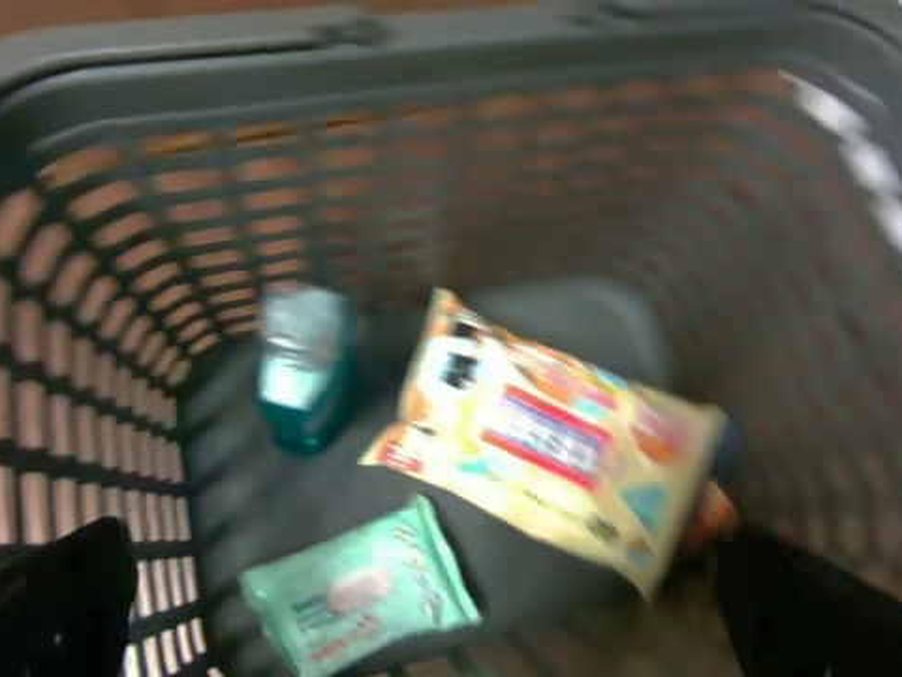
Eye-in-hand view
Q: Is it wrong to say the green wipes pack at (x=352, y=593) isn't to the left of the yellow snack packet at (x=547, y=452)?
[A] yes
[B] no
A: A
Q: Reading the photo row by row from the top, which of the teal bottle at (x=309, y=367) or the green wipes pack at (x=352, y=593) would you reach first?
[A] the green wipes pack
[B] the teal bottle
A: B
Q: If the yellow snack packet at (x=547, y=452) tows the teal bottle at (x=309, y=367) behind it, which way is the pair heading in the image, left or right?
[A] right
[B] left
A: A
Q: Was the camera aimed too far right to have the teal bottle at (x=309, y=367) centred?
[A] no
[B] yes
A: B
